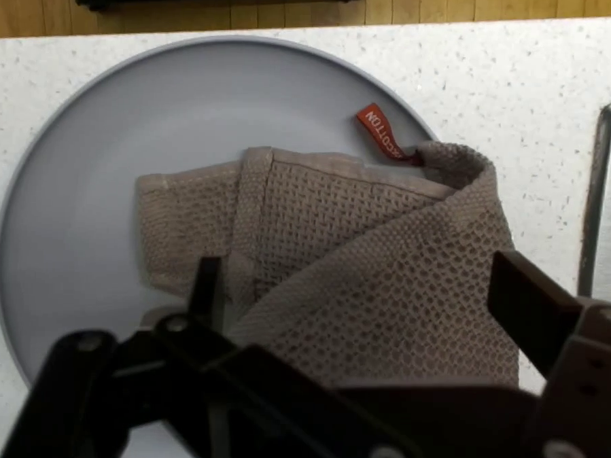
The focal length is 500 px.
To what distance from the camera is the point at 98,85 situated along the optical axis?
0.246m

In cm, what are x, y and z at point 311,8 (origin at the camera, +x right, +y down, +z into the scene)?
(1.2, -47.4, 105.9)

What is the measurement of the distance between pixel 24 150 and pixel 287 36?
0.519 feet

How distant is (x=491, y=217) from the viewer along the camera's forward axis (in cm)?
23.0

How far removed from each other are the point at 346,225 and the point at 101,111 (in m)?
0.141

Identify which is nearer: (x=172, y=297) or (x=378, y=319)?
(x=378, y=319)

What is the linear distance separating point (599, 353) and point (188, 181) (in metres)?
0.209

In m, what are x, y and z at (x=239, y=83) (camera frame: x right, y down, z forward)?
(-0.035, -0.077, 0.258)

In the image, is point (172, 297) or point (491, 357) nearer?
point (491, 357)

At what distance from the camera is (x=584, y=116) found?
281mm

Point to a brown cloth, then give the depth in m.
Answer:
(368, 277), 0.221 m

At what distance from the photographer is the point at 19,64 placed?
9.99 inches

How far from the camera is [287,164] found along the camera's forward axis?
0.822ft

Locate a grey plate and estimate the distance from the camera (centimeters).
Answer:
(68, 202), 26.4 centimeters

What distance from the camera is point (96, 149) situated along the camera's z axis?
0.259 meters

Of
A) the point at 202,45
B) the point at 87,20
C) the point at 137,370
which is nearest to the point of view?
the point at 137,370

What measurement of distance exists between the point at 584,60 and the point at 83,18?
1050 millimetres

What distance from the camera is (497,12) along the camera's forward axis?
1.089 metres

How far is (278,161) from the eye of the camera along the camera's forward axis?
0.827 ft
